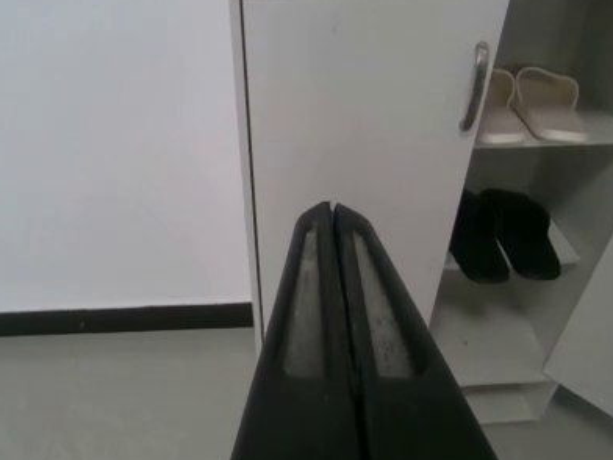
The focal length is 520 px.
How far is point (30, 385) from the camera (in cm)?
93.9
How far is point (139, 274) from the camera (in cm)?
93.7
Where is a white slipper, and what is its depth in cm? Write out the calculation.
Position in the image: (544, 104)
Edge pixels: (512, 104), (576, 104)
Size in the image = 576 - 512 = 64 px
Real size ≈ 7.8 cm
Distance = focal length · real size / size in the image = 520 · 7.8 / 64 = 63.4 cm
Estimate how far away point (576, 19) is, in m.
0.694
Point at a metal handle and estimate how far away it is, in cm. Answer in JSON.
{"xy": [482, 53], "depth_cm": 44.7}
